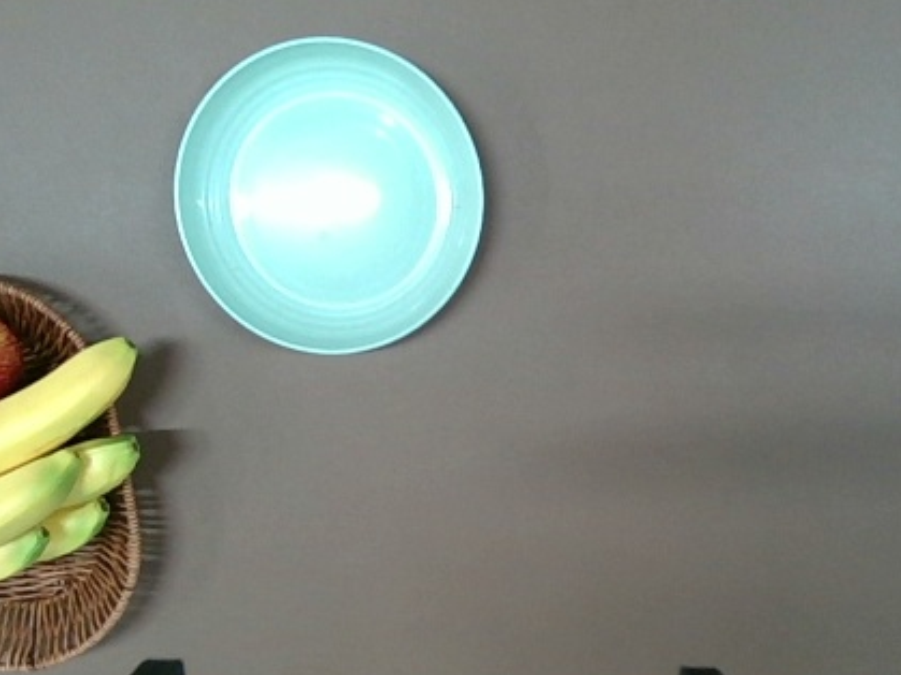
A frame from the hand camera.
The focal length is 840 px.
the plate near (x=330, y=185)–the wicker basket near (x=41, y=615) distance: 0.373 m
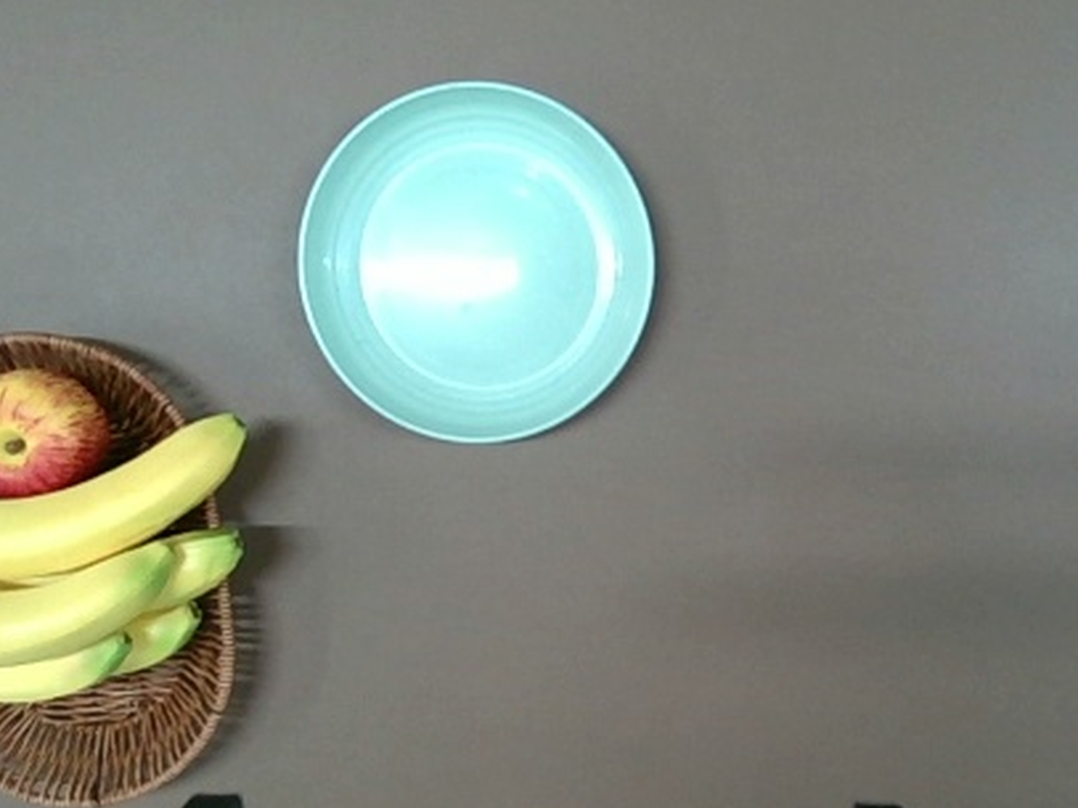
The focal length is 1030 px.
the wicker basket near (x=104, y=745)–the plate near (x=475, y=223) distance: 0.387 m
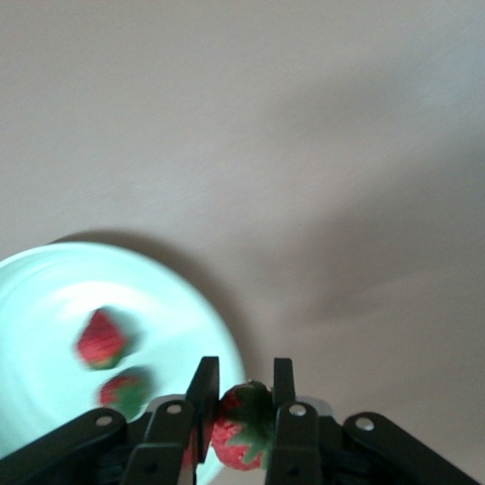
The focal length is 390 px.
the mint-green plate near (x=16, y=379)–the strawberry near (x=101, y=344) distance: 0.089 m
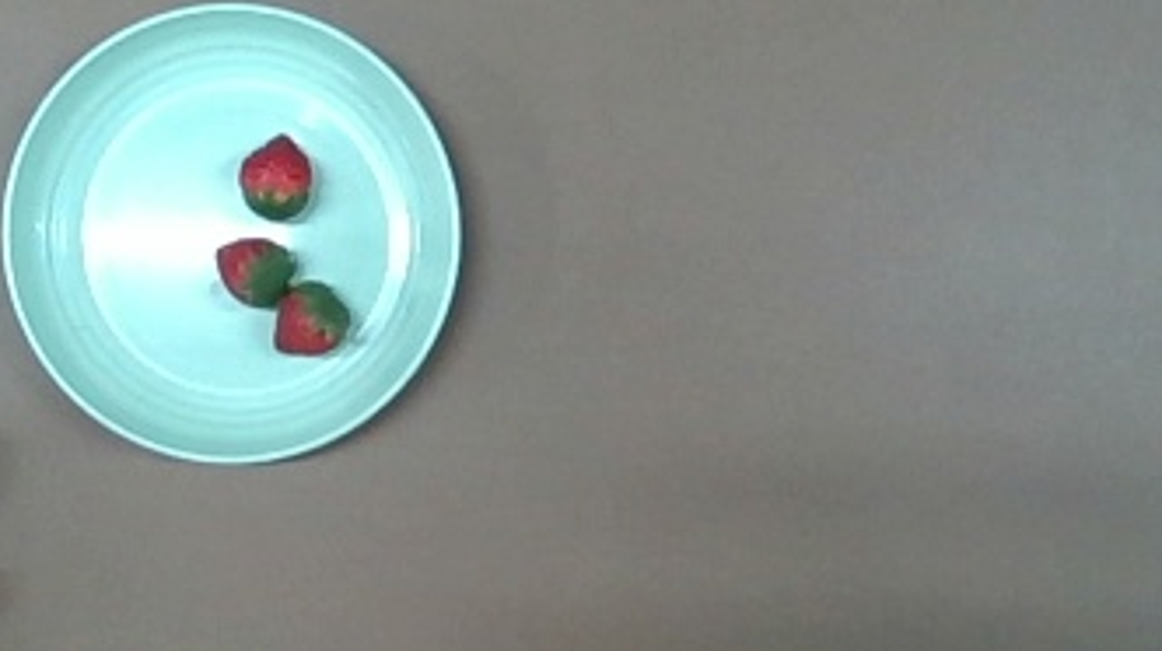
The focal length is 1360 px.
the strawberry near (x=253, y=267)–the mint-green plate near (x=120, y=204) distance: 0.073 m
